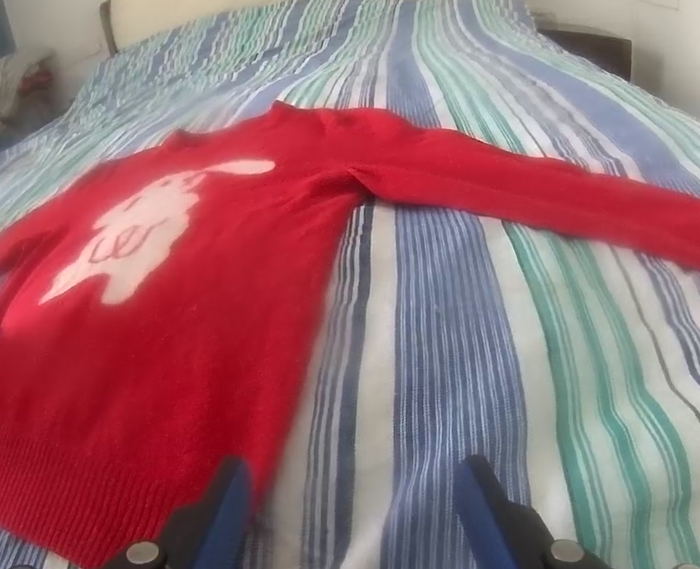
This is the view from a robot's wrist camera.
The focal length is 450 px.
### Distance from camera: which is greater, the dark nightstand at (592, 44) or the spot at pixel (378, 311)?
dark nightstand at (592, 44)

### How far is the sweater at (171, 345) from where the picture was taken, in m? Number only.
0.208

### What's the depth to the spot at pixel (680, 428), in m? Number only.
0.134

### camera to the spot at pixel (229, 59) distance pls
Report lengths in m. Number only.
1.275

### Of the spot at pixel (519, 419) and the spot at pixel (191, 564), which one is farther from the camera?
spot at pixel (519, 419)

